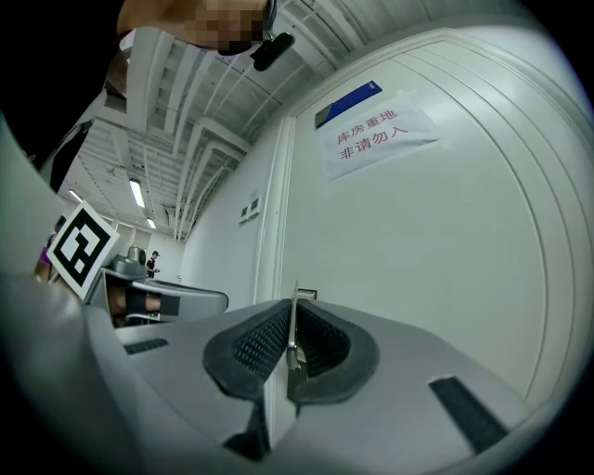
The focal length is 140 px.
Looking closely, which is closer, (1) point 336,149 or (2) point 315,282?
(2) point 315,282

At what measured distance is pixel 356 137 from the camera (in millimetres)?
332

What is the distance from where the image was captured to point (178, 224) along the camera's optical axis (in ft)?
10.014

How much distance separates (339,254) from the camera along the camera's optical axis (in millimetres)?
291

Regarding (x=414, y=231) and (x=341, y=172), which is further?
(x=341, y=172)

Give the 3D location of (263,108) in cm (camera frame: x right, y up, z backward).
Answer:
(-31.9, 117.1, -102.3)

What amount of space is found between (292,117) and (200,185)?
6.169ft

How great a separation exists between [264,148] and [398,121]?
804 millimetres

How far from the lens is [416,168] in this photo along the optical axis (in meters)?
0.211

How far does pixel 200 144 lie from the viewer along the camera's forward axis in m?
1.086

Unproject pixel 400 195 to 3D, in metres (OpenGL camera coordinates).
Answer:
(0.196, 0.074, -0.227)

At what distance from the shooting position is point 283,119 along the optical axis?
723 millimetres

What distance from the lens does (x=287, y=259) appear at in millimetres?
403

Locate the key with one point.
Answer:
(292, 324)

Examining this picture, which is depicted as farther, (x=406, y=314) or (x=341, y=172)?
(x=341, y=172)

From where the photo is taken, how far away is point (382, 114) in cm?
28.3

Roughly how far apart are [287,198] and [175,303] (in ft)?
1.449

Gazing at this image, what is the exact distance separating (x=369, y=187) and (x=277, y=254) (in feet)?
1.038
